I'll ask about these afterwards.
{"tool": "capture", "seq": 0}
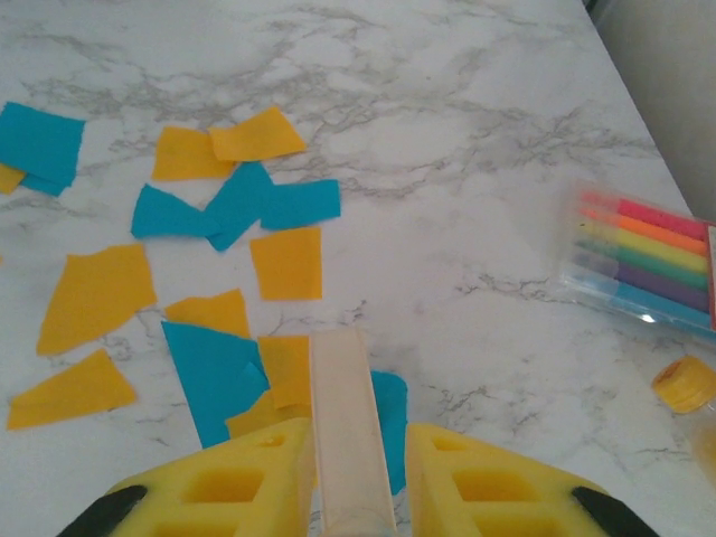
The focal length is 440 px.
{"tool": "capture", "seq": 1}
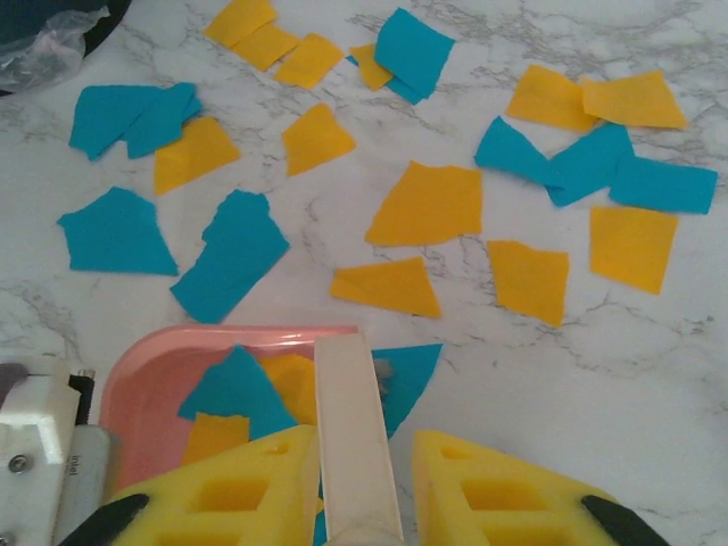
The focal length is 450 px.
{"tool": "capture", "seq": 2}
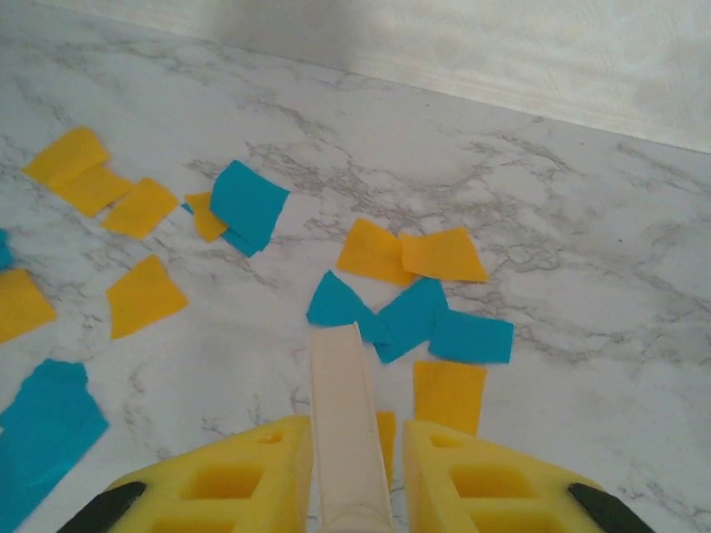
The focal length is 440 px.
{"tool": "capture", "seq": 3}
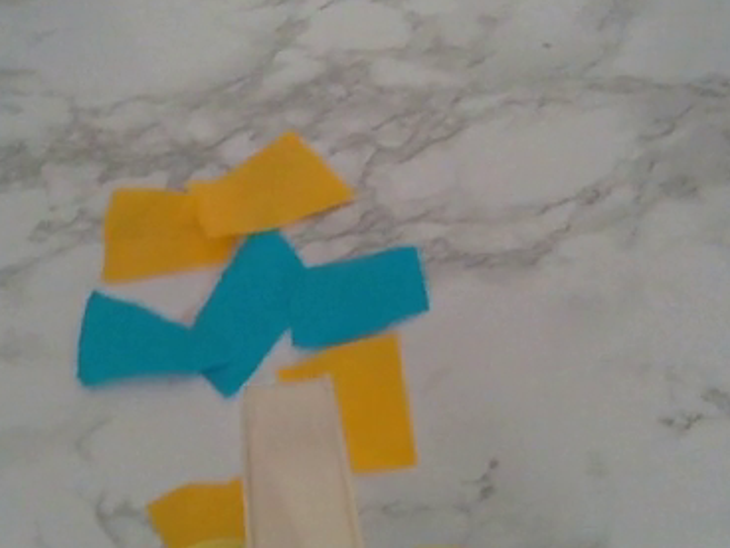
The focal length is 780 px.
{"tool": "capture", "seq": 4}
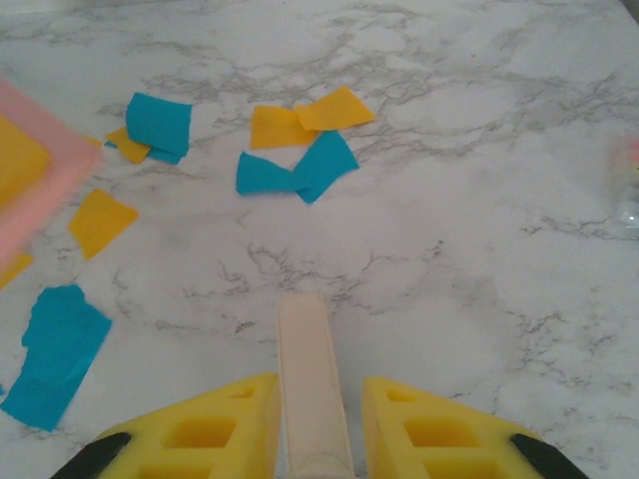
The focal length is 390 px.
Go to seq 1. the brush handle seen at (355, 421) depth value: 89 millimetres
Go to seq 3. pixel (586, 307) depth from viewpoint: 317 millimetres
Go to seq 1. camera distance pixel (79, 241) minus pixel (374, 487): 229 millimetres
